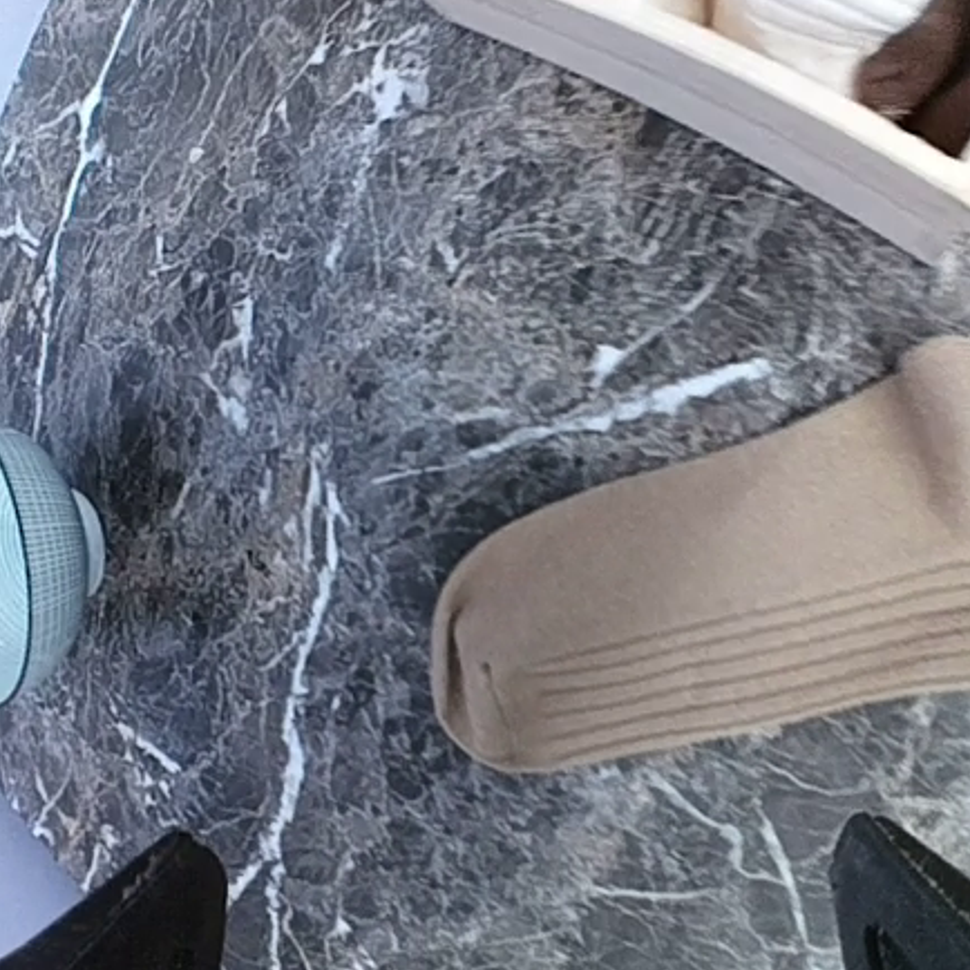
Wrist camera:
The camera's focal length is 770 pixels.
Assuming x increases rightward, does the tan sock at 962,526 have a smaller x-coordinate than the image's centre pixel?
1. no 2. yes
1. no
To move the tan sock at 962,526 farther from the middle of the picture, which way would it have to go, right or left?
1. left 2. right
2. right
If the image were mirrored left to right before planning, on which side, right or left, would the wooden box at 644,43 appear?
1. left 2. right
1. left
